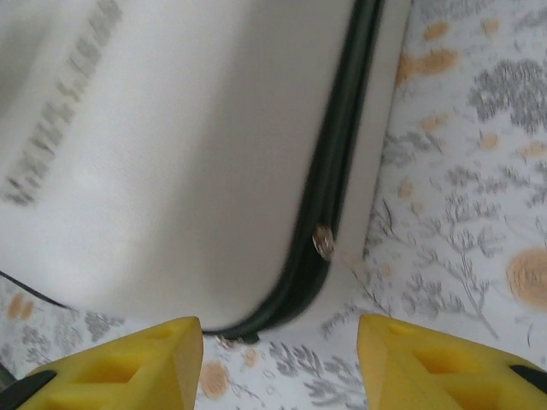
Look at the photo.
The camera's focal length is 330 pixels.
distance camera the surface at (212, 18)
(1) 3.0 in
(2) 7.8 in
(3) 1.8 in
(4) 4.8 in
(4) 4.8 in
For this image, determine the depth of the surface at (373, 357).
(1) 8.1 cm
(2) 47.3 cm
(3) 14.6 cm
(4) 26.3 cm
(1) 8.1 cm
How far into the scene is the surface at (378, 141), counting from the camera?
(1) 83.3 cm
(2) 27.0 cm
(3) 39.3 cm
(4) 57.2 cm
(2) 27.0 cm
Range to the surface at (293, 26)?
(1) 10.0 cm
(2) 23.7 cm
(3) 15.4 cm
(3) 15.4 cm
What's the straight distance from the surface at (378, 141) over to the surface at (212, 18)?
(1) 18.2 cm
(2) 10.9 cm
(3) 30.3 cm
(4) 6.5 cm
(1) 18.2 cm
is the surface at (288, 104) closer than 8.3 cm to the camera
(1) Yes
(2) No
(2) No
